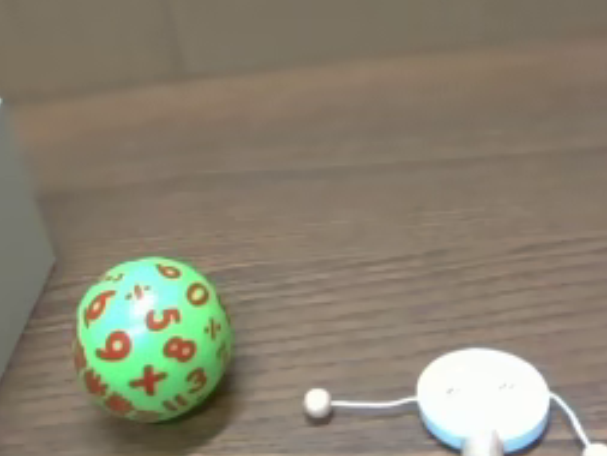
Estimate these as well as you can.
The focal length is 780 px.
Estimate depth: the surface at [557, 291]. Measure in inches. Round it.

Approximately 15in.

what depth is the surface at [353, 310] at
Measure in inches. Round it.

It's roughly 15in from the lens.

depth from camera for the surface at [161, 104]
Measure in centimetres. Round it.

Its depth is about 59cm.

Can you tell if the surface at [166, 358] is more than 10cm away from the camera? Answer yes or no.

Yes.

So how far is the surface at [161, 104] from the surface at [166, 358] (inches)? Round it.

They're about 13in apart.

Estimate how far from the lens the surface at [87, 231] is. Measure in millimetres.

458mm.

